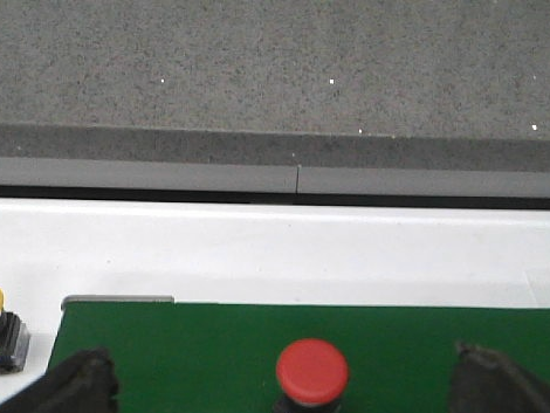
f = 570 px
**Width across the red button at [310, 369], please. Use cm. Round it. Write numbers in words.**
Four centimetres.

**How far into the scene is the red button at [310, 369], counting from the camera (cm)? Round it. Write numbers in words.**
Thirty-one centimetres.

